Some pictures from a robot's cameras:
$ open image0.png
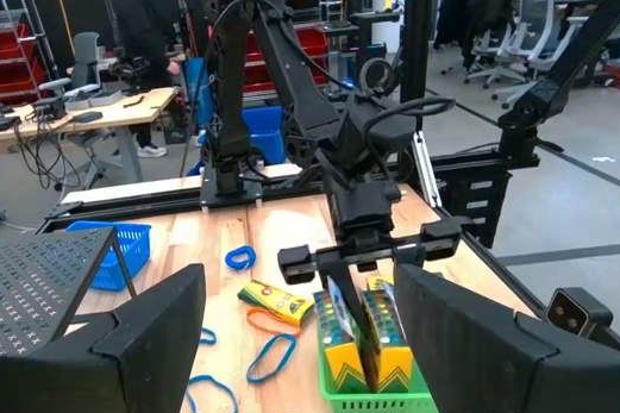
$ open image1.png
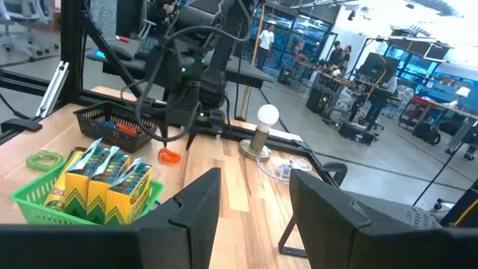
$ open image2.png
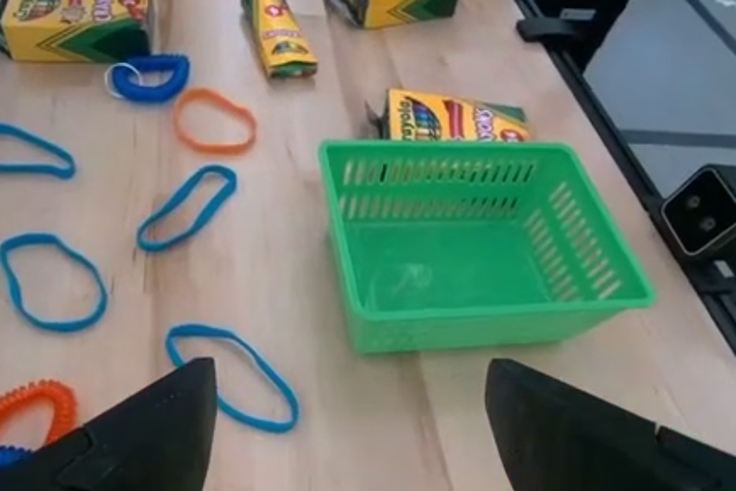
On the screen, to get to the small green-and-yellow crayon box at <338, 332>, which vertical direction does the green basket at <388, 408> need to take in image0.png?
Up
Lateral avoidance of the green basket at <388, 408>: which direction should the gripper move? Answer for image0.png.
Left
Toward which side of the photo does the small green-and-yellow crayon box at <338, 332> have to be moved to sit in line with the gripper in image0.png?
Left
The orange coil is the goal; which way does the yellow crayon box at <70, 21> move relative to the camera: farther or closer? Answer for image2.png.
Closer
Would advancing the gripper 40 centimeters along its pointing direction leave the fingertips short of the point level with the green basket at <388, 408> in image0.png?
No
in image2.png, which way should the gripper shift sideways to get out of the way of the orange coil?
Right
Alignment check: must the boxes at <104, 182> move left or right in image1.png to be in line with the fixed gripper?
Right
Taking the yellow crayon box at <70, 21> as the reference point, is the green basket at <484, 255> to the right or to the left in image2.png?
Right
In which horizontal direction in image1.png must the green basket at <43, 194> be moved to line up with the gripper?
Right
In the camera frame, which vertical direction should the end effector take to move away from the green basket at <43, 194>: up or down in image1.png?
Up
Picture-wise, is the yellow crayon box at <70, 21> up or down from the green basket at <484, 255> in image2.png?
Up
